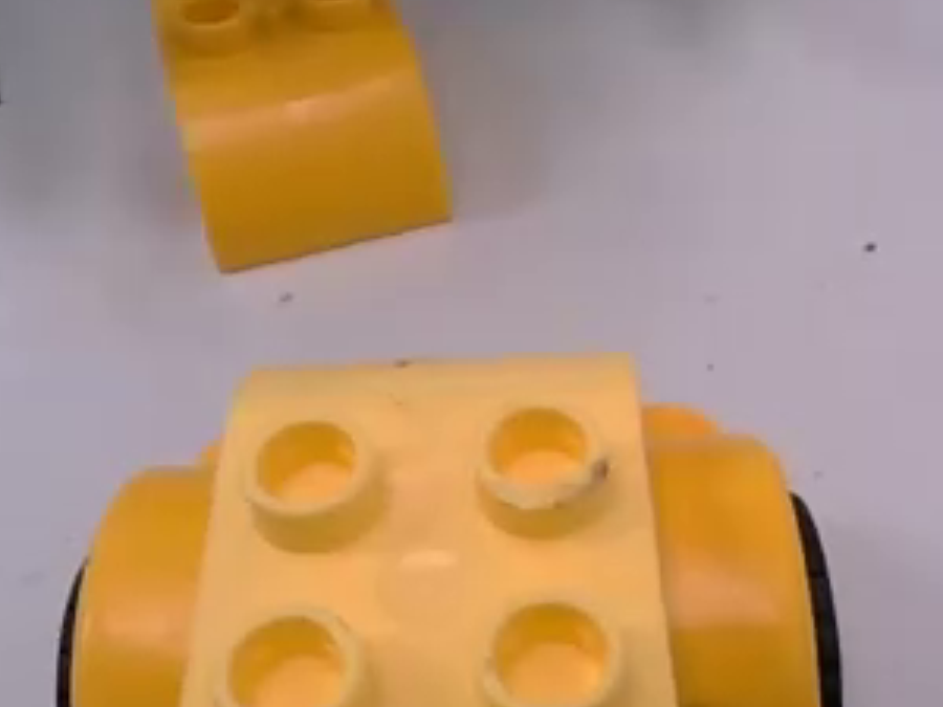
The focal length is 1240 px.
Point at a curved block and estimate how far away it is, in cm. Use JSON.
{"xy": [300, 120], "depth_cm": 15.7}
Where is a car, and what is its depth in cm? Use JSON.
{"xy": [425, 686], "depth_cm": 8.2}
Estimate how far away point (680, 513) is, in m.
0.096
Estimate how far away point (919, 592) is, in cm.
12.9
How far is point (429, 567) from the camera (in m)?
0.087
